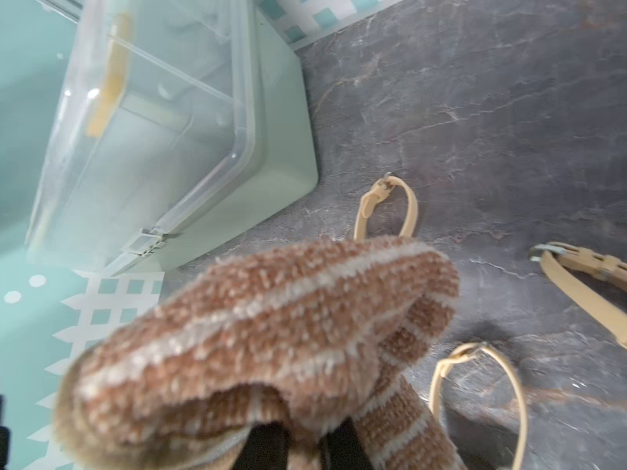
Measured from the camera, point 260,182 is 9.8in away.
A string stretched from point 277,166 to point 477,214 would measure 6.5in.
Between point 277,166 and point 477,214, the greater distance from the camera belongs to point 277,166.
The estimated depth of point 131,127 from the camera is 7.5in.
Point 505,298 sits 7.1in from the camera.
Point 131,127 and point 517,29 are 11.8in apart.
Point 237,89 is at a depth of 8.5in.
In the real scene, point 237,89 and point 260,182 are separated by 3.0in, point to point.
